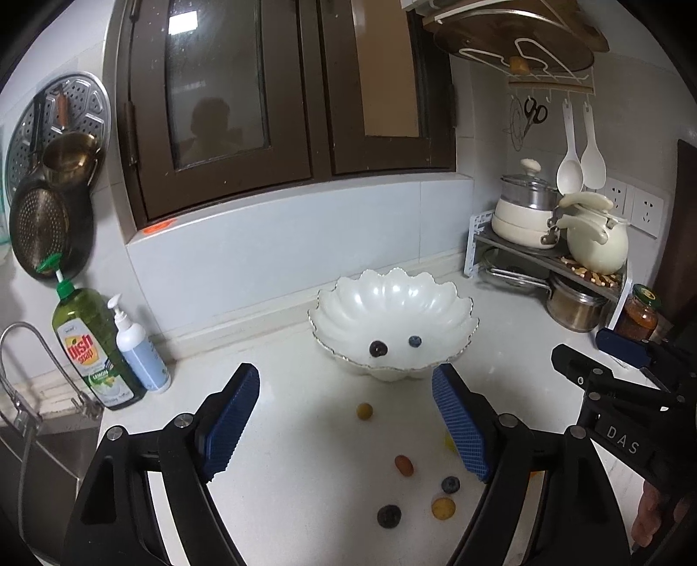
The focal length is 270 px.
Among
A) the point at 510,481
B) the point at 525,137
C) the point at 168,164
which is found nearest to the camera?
the point at 510,481

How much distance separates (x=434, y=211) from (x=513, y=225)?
18.6cm

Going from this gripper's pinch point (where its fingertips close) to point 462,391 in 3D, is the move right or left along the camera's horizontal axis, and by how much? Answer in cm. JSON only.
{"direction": "right", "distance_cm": 4.2}

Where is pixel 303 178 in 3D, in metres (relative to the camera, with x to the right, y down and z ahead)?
(-0.082, -0.228, 0.485)

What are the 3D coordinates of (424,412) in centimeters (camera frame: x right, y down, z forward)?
(10.8, 16.2, 33.4)

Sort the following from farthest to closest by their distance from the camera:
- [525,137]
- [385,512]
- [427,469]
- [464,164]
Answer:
[464,164], [525,137], [427,469], [385,512]

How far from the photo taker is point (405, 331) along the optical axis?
472 mm

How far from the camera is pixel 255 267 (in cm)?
45.7

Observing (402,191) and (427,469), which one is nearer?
(427,469)

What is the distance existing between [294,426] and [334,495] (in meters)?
0.12

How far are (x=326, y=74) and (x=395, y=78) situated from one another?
6.76 inches

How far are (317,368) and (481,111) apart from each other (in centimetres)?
69.9

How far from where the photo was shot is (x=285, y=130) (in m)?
0.42

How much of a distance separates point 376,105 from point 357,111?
5.5cm

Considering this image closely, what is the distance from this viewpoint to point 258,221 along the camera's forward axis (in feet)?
1.39

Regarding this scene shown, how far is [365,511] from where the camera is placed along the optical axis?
8.73 inches

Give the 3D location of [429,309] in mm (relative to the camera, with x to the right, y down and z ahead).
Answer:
(162, 29, 500)

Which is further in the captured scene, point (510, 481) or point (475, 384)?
point (475, 384)

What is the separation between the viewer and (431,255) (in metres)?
0.63

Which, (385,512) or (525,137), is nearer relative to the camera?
(385,512)

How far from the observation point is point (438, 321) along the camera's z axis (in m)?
0.47

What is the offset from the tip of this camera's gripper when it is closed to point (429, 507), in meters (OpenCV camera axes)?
(0.093, 0.201, 0.085)

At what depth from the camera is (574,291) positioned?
38.1cm

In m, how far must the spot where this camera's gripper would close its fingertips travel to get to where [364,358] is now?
0.30

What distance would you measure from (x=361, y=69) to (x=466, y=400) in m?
0.61

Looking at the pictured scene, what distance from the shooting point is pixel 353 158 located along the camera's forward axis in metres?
0.50

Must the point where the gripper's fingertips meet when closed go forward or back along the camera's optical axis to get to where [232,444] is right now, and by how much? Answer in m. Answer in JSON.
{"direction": "back", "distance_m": 0.056}
